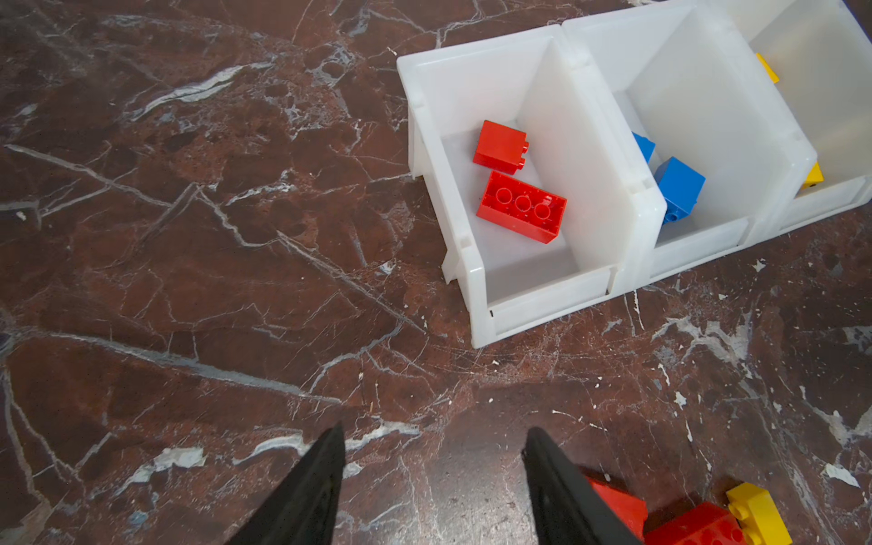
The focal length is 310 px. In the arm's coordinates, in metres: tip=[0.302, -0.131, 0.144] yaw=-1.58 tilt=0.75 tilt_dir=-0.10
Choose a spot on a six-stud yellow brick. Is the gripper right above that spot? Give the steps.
Six-stud yellow brick: at (752, 506)
Where the gripper would land: (415, 401)
Offset right in the image ≈ 0.234 m
Offset up in the image ≈ -0.066 m
Image right, in the arm's axes = (cos(yaw), sin(yaw)) = (cos(-1.58), sin(-1.58)) = (-0.009, -1.000)
Image up, in the arm's axes = (-sin(yaw), cos(yaw)) = (1.000, -0.009)
Move = offset right × image right + offset up × image up = 0.234 × (-0.009, -1.000) + (-0.066) × (1.000, -0.009) = (-0.068, -0.233) m
Target = tip + move = (0.302, -0.131) + (-0.068, -0.233) = (0.234, -0.364) m
Distance to move = √((-0.068)² + (-0.233)²) = 0.243 m
Lined up (within 0.02 m)? 0.243 ≥ 0.02, so no
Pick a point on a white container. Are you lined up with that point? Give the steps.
White container: at (528, 82)
Where the gripper would land: (415, 401)
Offset right in the image ≈ 0.085 m
Offset up in the image ≈ 0.226 m
Image right, in the arm's axes = (cos(yaw), sin(yaw)) = (cos(-1.58), sin(-1.58)) = (-0.009, -1.000)
Image up, in the arm's axes = (-sin(yaw), cos(yaw)) = (1.000, -0.009)
Move = offset right × image right + offset up × image up = 0.085 × (-0.009, -1.000) + 0.226 × (1.000, -0.009) = (0.225, -0.087) m
Target = tip + move = (0.302, -0.131) + (0.225, -0.087) = (0.527, -0.218) m
Distance to move = √(0.225² + (-0.087)²) = 0.241 m
Lined up (within 0.02 m)? 0.241 ≥ 0.02, so no
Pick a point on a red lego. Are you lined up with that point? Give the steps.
Red lego: at (504, 144)
Where the gripper would land: (415, 401)
Offset right in the image ≈ 0.071 m
Offset up in the image ≈ 0.192 m
Image right, in the arm's axes = (cos(yaw), sin(yaw)) = (cos(-1.58), sin(-1.58)) = (-0.009, -1.000)
Image up, in the arm's axes = (-sin(yaw), cos(yaw)) = (1.000, -0.009)
Move = offset right × image right + offset up × image up = 0.071 × (-0.009, -1.000) + 0.192 × (1.000, -0.009) = (0.191, -0.073) m
Target = tip + move = (0.302, -0.131) + (0.191, -0.073) = (0.493, -0.204) m
Distance to move = √(0.191² + (-0.073)²) = 0.204 m
Lined up (within 0.02 m)? 0.204 ≥ 0.02, so no
